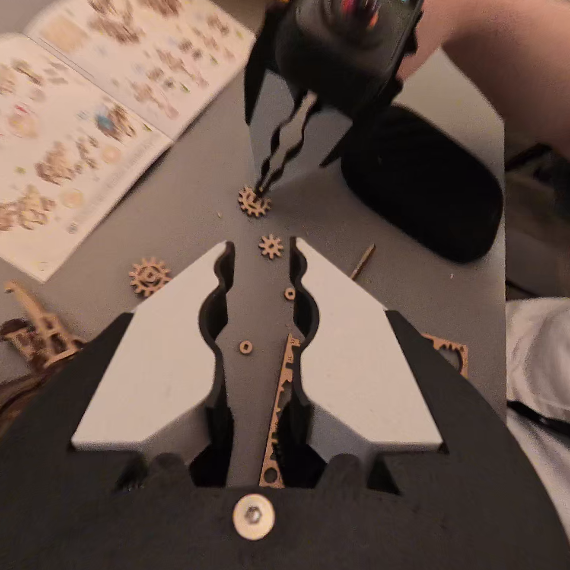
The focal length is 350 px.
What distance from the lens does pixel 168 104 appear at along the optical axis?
0.288 meters

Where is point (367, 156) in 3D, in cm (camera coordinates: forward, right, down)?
(33.6, 7.8, -12.5)

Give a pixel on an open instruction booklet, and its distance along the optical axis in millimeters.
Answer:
(52,128), 247 millimeters

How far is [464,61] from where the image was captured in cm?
29.9

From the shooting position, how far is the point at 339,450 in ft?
0.229

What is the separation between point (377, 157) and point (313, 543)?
0.342 m

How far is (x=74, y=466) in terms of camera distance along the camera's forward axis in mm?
59

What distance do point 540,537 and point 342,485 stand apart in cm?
2.9

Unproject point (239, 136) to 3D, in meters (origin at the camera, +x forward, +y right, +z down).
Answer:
(0.312, -0.043, -0.137)

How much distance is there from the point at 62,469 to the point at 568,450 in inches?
15.24

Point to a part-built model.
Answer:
(29,344)

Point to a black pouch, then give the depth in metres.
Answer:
(424,183), 0.353 metres

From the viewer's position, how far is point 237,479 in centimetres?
25.1

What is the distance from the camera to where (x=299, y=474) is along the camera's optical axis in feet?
0.867

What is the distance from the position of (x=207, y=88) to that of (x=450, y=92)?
0.301 meters

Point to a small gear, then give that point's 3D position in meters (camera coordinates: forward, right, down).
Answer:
(271,246), at (0.300, -0.014, -0.034)

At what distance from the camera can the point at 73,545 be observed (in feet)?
0.153

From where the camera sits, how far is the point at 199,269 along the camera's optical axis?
0.111 m
